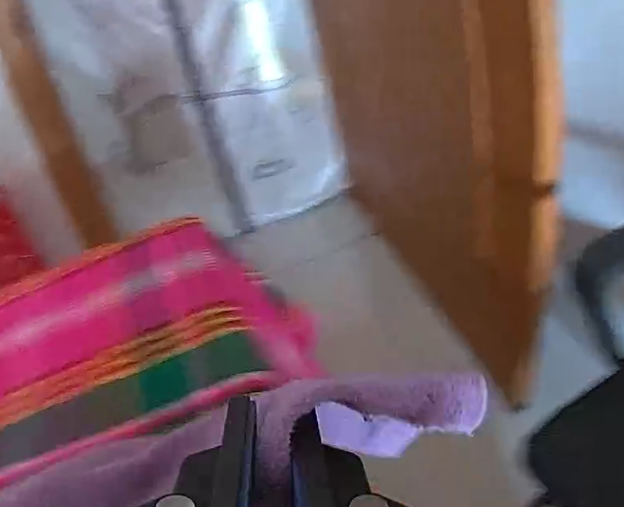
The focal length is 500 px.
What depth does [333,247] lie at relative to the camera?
1532 mm

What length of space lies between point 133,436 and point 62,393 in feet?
0.224

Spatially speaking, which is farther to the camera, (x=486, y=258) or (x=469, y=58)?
(x=486, y=258)

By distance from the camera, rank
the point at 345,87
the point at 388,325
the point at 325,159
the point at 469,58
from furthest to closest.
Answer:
the point at 325,159, the point at 345,87, the point at 388,325, the point at 469,58

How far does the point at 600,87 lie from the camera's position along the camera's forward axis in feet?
2.458

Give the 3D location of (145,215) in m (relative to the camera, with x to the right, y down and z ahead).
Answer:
(-0.532, -0.124, 1.532)

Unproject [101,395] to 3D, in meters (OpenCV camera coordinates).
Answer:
(-0.118, 0.080, 0.254)

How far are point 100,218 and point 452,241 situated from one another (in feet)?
2.885

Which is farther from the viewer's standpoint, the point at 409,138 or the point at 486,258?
the point at 409,138

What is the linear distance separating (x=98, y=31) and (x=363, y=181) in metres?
0.918

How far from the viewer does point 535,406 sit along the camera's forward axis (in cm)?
93.0

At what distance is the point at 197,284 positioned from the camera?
1.066 ft

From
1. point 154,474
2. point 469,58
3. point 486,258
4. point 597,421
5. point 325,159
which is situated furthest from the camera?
point 325,159

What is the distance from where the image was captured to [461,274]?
1.032 meters

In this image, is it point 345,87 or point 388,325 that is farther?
point 345,87

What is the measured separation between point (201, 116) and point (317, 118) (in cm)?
39.6

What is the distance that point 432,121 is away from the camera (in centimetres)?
92.3

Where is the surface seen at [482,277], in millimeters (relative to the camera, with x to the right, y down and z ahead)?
(335, 44, 935)

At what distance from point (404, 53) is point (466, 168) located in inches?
10.62

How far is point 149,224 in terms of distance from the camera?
1.552 metres

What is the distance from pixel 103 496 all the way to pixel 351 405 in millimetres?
85

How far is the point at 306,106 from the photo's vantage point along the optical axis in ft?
5.284

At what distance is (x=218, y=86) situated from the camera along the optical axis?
1.465 meters
